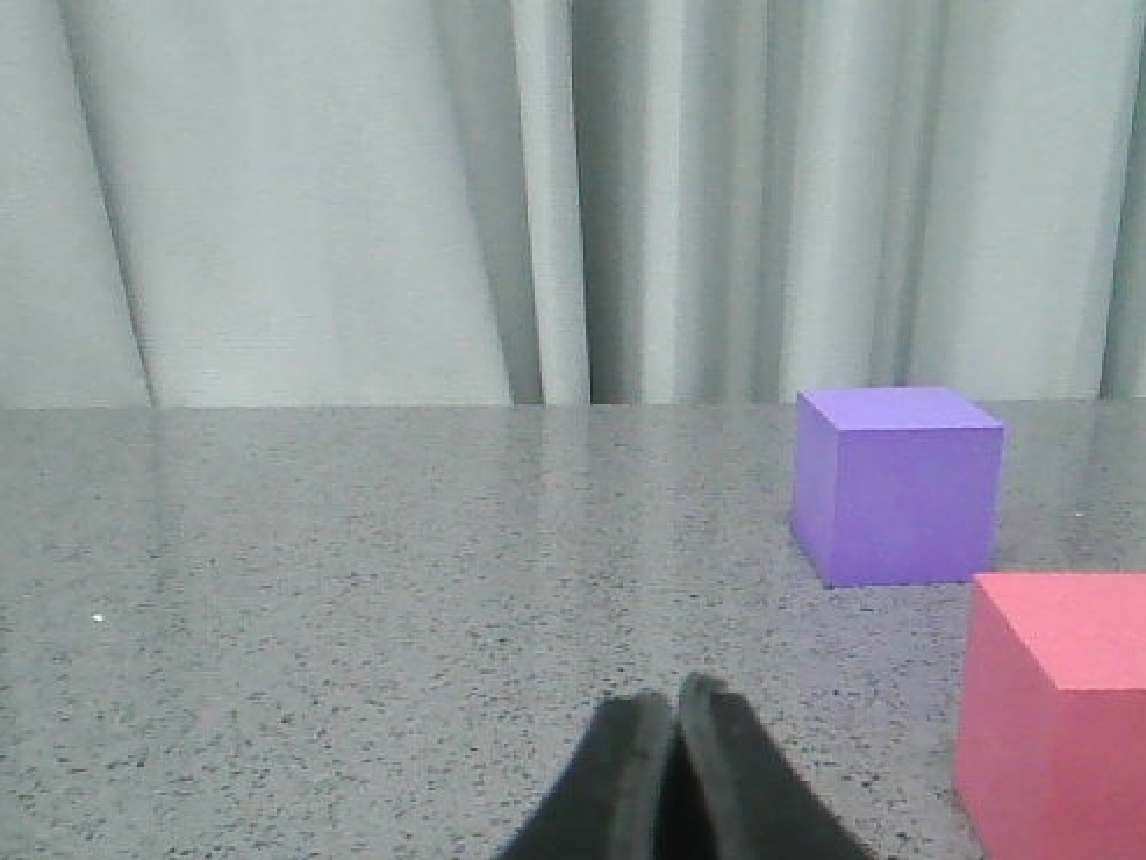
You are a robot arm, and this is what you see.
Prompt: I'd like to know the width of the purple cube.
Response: 7.9 centimetres

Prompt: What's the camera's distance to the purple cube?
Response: 39.9 centimetres

